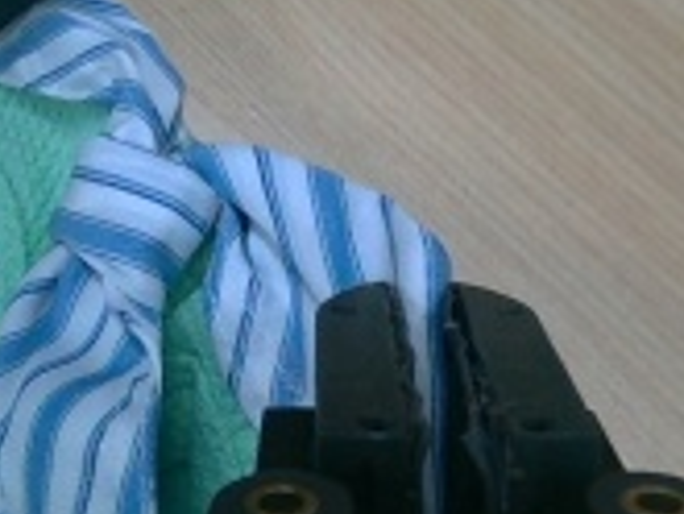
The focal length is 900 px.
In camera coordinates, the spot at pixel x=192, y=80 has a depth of 183mm.
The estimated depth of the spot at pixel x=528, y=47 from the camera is 179mm.
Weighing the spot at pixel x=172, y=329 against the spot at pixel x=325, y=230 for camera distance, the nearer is the spot at pixel x=325, y=230.
